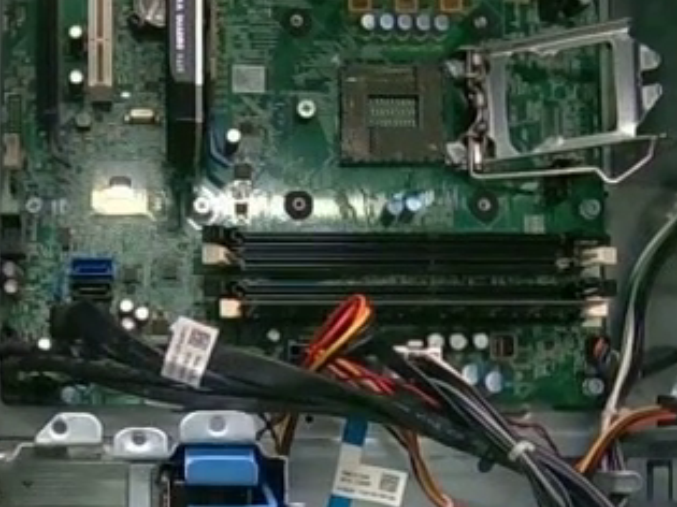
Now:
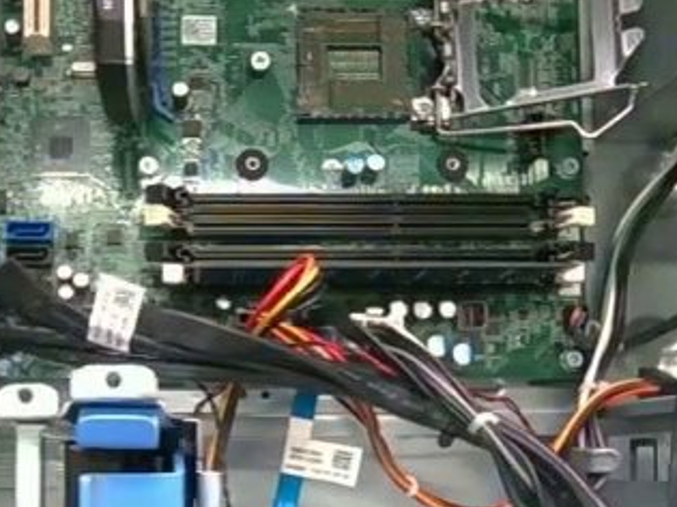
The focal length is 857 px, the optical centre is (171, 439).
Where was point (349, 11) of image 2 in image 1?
[388, 62]
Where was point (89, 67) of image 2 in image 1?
[146, 113]
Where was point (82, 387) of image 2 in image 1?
[190, 431]
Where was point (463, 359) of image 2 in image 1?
[494, 387]
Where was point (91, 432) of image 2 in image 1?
[199, 471]
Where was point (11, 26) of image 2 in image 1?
[76, 76]
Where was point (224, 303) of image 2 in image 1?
[274, 336]
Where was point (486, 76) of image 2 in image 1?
[515, 123]
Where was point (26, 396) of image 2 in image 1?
[140, 439]
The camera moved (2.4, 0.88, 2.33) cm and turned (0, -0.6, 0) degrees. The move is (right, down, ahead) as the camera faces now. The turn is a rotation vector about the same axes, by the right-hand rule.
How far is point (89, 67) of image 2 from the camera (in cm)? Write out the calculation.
Same point in image 1: (146, 113)
Lens distortion: small
Without the rotation = (146, 113) rotated by (0, 0.6, 0) degrees = (155, 113)
Shift in x = 155 − 89 = 66 px
Pixels from centre = 155 − 171 = -16 px
Depth = (focal length × move right − pixels from centre × move ahead) / shift = (857 × 2.4 − (-16) × 2.33) / 66 = (2056.8 − (-37.28)) / 66 = 2094.08 / 66 = 31.7 cm
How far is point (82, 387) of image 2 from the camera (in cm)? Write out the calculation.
Same point in image 1: (190, 431)
Lens distortion: small
Without the rotation = (190, 431) rotated by (0, 0.6, 0) degrees = (199, 431)
Shift in x = 199 − 82 = 117 px
Pixels from centre = 199 − 171 = 28 px
Depth = (focal length × move right − pixels from centre × move ahead) / shift = (857 × 2.4 − 28 × 2.33) / 117 = (2056.8 − 65.24) / 117 = 1991.56 / 117 = 17.0 cm
